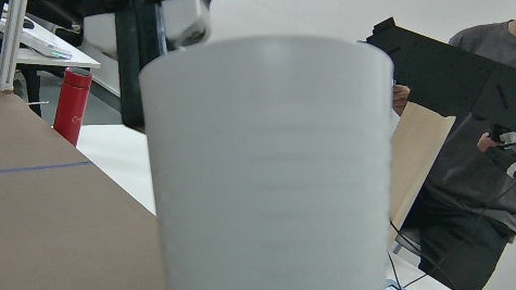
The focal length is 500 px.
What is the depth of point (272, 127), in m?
0.118
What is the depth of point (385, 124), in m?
0.135
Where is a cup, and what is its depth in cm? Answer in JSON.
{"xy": [268, 128], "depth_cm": 11.8}
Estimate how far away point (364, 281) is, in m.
0.128
